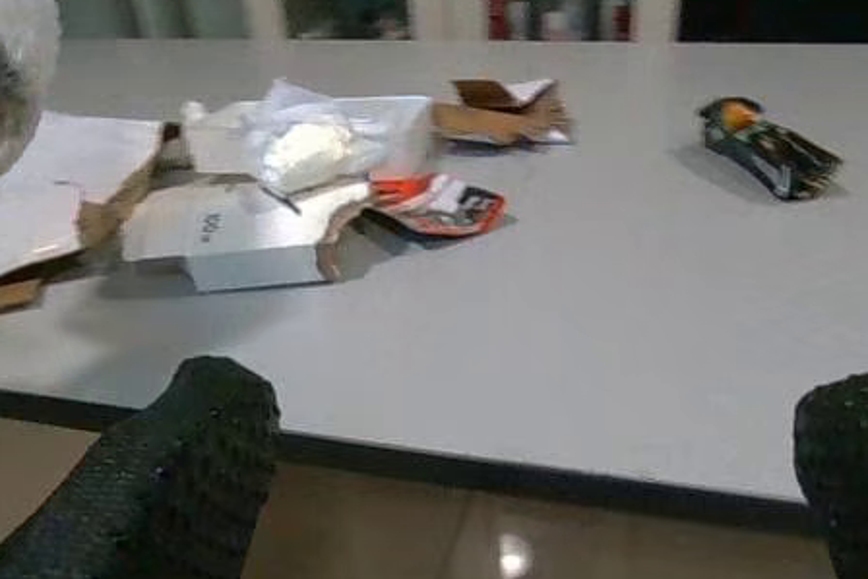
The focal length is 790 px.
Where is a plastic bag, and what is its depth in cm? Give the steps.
Position in the image: (305, 144)
Opposite edges: (244, 118), (359, 173)
Size in the image = sqrt((359 - 244)^2 + (173 - 118)^2) = 127 px
Real size: about 6.9 cm
Depth = focal length * real size / size in the image = 790 * 6.9 / 127 = 42.9 cm
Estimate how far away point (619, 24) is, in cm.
129.9
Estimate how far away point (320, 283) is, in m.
0.396
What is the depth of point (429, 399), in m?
0.312
